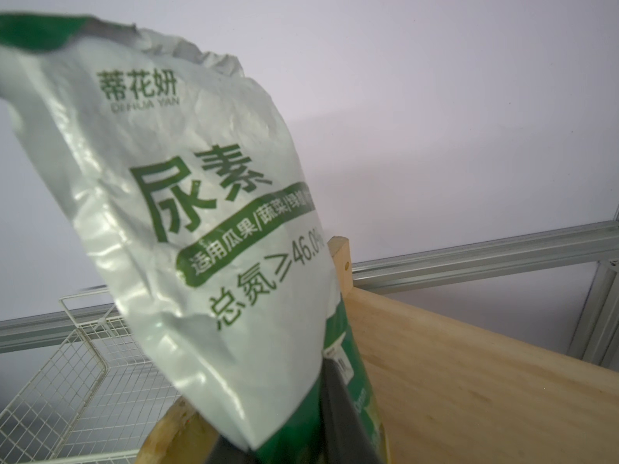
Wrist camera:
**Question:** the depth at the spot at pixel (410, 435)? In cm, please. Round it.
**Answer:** 15

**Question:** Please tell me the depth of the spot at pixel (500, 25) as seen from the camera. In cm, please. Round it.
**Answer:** 25

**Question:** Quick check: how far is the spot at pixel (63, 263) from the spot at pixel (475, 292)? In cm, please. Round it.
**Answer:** 55

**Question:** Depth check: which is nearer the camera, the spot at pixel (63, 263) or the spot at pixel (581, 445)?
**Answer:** spot at pixel (581, 445)

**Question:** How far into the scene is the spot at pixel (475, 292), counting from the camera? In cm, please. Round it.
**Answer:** 38

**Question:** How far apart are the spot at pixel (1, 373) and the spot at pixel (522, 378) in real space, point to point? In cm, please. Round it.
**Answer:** 67

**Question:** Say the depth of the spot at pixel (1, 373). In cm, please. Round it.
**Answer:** 38

